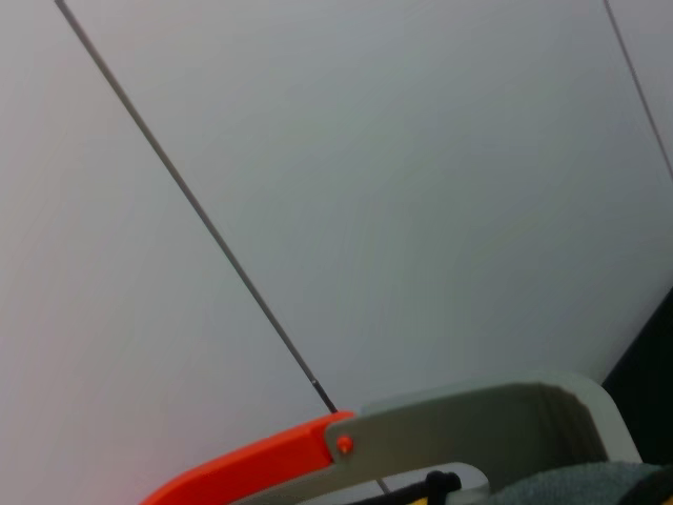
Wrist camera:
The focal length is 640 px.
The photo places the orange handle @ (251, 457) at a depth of 289 millimetres.
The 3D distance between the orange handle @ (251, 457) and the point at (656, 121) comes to 470 millimetres.
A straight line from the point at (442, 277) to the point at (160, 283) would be 190 millimetres long.
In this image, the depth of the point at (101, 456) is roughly 299 millimetres.
